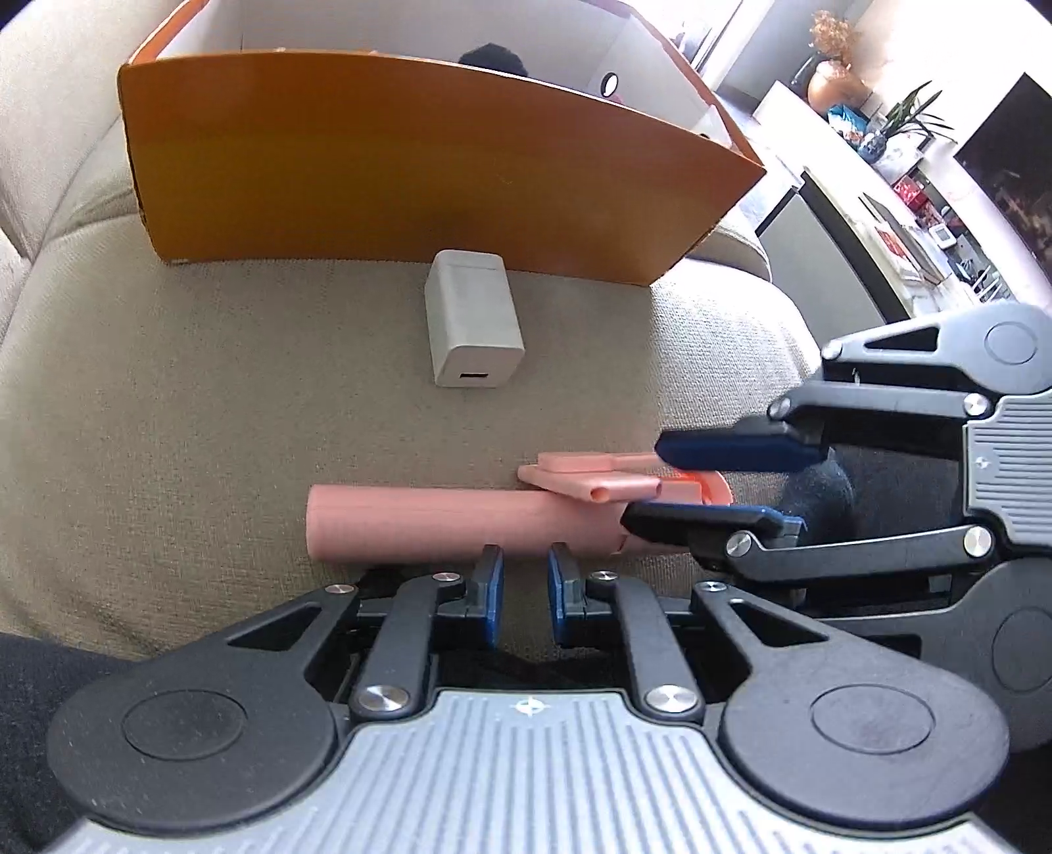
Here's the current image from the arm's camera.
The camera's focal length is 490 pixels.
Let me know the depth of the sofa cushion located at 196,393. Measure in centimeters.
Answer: 16.9 cm.
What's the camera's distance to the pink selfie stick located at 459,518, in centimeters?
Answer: 16.3 cm.
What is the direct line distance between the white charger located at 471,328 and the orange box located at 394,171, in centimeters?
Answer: 7.7 cm.
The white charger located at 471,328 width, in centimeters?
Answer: 4.0 cm.
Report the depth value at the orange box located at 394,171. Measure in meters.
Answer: 0.179 m.
